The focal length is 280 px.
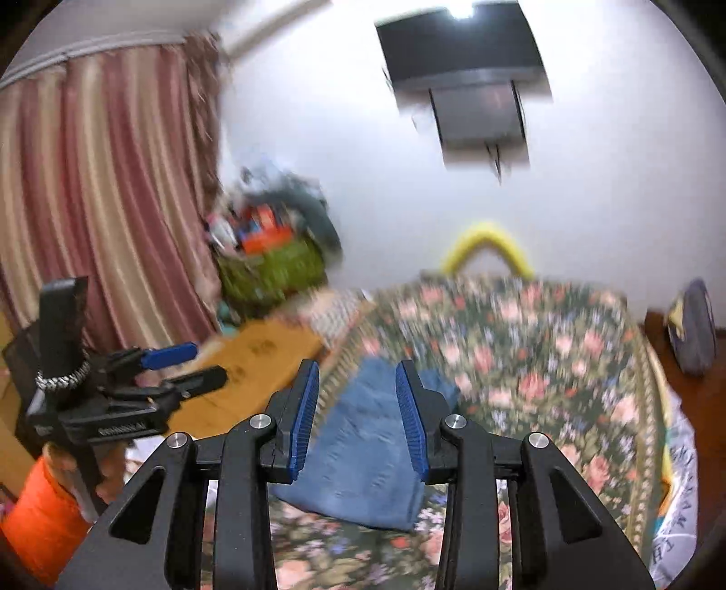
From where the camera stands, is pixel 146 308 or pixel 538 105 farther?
pixel 146 308

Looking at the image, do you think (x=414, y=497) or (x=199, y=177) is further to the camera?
(x=199, y=177)

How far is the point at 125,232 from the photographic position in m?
1.14

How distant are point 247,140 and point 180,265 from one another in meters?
1.00

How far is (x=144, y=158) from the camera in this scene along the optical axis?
1.17 m

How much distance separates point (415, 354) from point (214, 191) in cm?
181.8

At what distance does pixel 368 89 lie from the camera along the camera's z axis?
1162mm

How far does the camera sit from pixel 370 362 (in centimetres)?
51.8

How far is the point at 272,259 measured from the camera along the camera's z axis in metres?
1.45

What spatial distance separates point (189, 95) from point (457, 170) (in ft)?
6.17

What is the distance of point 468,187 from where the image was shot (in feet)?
3.95

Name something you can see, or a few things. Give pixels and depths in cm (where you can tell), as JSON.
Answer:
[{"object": "pink-and-cream striped curtain", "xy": [105, 181]}, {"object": "white cloth", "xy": [676, 499]}, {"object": "green basket", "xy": [272, 272], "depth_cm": 146.6}, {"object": "orange sleeve", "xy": [41, 521]}, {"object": "grey-blue bag", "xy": [694, 327]}]

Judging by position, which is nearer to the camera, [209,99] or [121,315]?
[121,315]

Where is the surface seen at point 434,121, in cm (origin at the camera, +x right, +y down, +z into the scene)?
(38.6, -85.9, 111.4)

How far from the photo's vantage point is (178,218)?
147.3cm

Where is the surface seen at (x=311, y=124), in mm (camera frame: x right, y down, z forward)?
(-255, -1042, 1412)

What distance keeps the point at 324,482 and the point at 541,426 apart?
1.060 feet

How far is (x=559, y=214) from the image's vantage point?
1025mm
